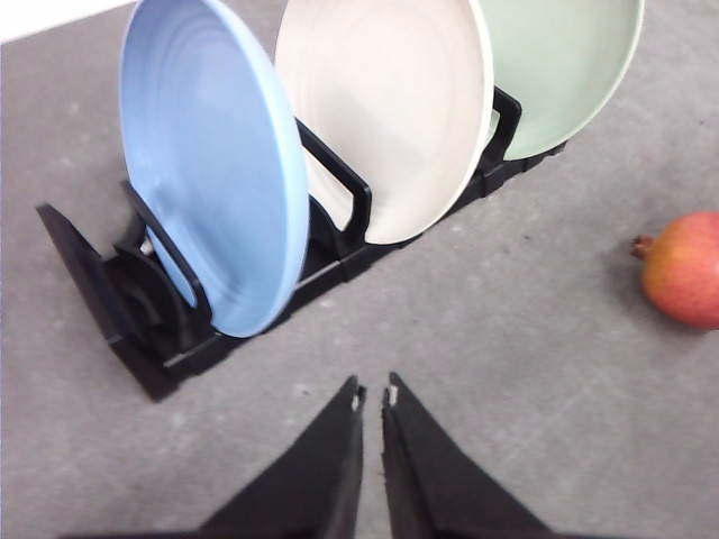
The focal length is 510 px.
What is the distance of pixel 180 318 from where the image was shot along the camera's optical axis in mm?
337

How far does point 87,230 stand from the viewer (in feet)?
1.358

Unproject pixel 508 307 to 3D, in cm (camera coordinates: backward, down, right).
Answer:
(-38.0, 2.8, 10.0)

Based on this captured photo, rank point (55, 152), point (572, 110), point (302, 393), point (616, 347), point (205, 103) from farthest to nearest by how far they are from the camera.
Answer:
point (55, 152) > point (572, 110) > point (616, 347) > point (302, 393) > point (205, 103)

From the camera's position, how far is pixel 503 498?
0.254ft

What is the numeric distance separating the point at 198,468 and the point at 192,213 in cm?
17.3

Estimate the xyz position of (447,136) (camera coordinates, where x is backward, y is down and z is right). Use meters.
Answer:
(-0.336, -0.087, 0.048)

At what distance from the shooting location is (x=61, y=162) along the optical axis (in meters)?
0.459

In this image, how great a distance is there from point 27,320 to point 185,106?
7.52 inches

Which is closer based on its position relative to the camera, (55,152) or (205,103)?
(205,103)

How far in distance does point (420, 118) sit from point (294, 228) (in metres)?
0.152

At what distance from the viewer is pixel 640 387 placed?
1.133ft

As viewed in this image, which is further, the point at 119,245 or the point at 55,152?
the point at 55,152

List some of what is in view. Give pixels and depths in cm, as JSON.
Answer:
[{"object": "pomegranate", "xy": [686, 266], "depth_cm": 33.3}, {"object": "white plate", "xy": [388, 112], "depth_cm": 37.2}]

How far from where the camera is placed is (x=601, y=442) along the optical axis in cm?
32.3

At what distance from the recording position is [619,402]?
339 millimetres

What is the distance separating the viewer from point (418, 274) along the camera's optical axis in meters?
0.397

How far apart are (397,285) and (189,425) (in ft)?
0.567
